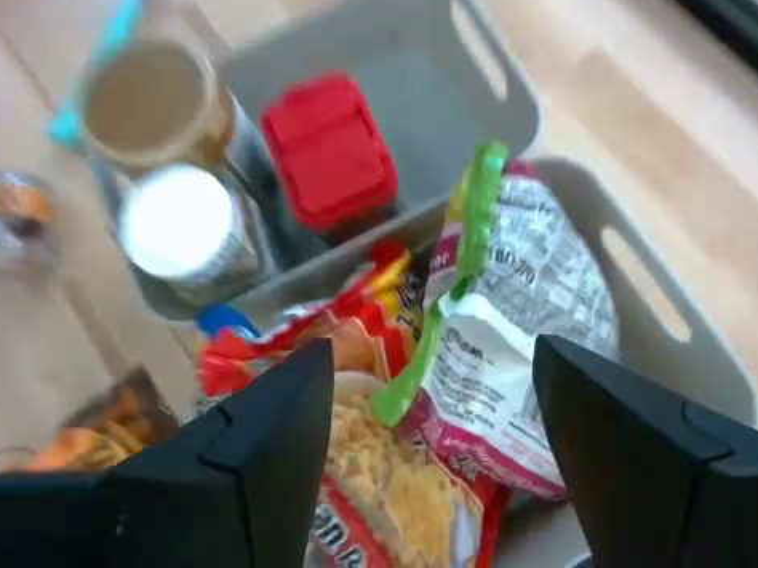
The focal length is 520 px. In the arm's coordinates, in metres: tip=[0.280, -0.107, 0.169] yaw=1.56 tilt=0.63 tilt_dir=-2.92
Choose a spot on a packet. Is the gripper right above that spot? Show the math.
Packet: pixel (517, 287)
Where the gripper would land: (458, 379)
Offset right in the picture ≈ 0.021 m
Offset up in the picture ≈ 0.033 m
Picture right, in the arm's axes = (cos(yaw), sin(yaw)) = (cos(1.56), sin(1.56)) = (0.011, 1.000)
Picture up, in the arm's axes = (-sin(yaw), cos(yaw)) = (-1.000, 0.011)
Move = offset right · picture right + offset up · picture up = 0.021 · (0.011, 1.000) + 0.033 · (-1.000, 0.011) = (-0.033, 0.021) m
Goal = tip + move = (0.280, -0.107) + (-0.033, 0.021) = (0.247, -0.086) m
Distance to move = √((-0.033)² + 0.021²) = 0.039 m
Lined up (within 0.02 m)? 0.039 ≥ 0.02, so no
